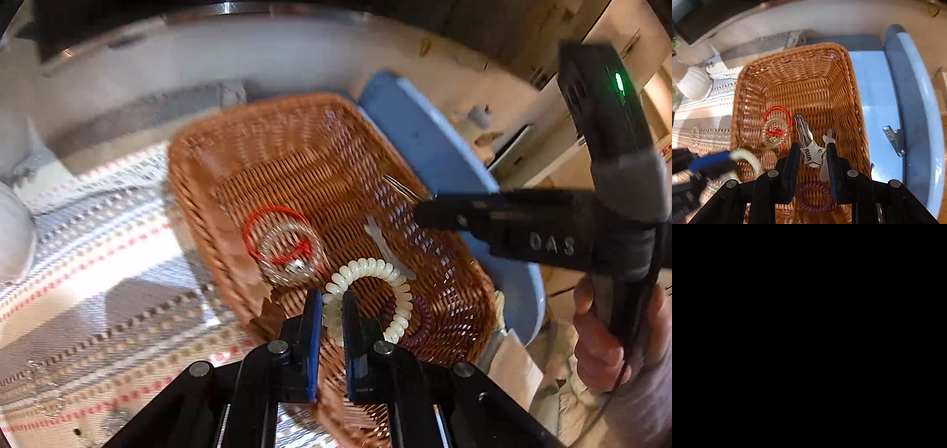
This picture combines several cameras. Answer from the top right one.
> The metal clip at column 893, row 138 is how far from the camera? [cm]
About 19.4cm from the camera.
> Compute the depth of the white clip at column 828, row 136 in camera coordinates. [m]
Roughly 0.207m from the viewpoint.
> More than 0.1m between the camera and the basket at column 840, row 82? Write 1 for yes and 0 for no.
1
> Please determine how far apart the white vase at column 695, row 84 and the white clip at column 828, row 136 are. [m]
The distance is about 0.371m.
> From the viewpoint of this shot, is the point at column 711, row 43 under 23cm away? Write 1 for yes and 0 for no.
0
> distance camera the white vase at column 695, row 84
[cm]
28.5cm.
